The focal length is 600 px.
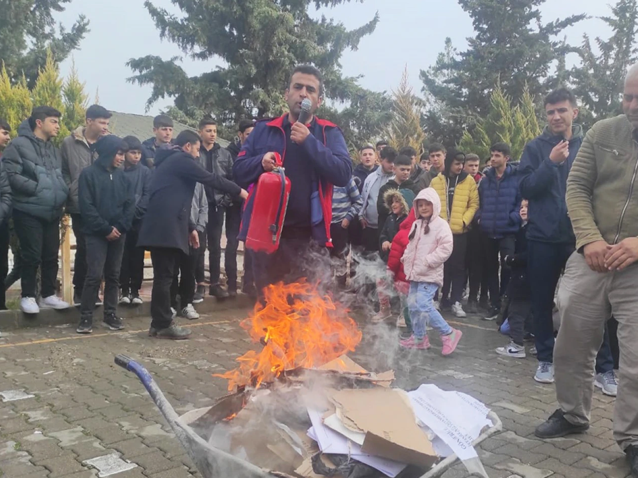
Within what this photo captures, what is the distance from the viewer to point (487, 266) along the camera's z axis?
8.44m

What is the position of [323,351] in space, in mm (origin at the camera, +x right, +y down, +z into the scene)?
(20, 551, 2926)

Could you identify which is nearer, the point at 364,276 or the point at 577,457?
the point at 577,457

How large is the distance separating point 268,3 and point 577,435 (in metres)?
22.6

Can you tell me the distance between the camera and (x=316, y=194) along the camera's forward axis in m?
3.72

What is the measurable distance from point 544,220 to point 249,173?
8.47 ft

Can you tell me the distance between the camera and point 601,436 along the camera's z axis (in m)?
3.92

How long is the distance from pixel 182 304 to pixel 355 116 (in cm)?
1935

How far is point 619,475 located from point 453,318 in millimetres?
4836

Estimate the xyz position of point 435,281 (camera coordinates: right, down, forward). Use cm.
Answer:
(123, 45, 626)

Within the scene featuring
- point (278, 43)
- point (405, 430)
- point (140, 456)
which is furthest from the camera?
point (278, 43)

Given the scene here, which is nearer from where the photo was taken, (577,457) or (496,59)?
(577,457)

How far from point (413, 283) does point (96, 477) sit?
3.96 metres

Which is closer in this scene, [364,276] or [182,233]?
[182,233]

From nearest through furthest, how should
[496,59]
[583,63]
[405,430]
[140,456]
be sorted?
[405,430] → [140,456] → [496,59] → [583,63]

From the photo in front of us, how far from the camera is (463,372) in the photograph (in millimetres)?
5520

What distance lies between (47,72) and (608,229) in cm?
831

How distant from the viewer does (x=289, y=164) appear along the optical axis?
3.74 m

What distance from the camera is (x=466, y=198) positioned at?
832cm

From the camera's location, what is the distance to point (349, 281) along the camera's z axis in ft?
29.0

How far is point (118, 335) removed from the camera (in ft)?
21.9

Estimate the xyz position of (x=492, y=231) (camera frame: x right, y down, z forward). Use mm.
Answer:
(2319, -104, 7946)

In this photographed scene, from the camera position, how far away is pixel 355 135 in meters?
26.0
